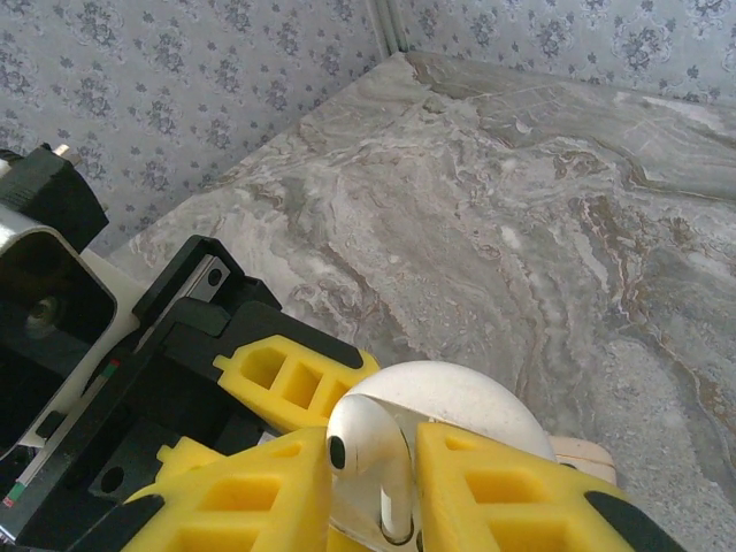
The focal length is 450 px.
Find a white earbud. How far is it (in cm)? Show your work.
Pixel: (363, 434)
Opposite edges: (334, 408), (411, 504)
Apparent size = sqrt((411 - 334)^2 + (504 - 408)^2) = 123 px
True size: about 2.5 cm
Depth = focal length * true size / apparent size = 450 * 2.5 / 123 = 9.1 cm
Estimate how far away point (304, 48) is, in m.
0.73
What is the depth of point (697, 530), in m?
0.25
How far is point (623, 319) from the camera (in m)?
0.34
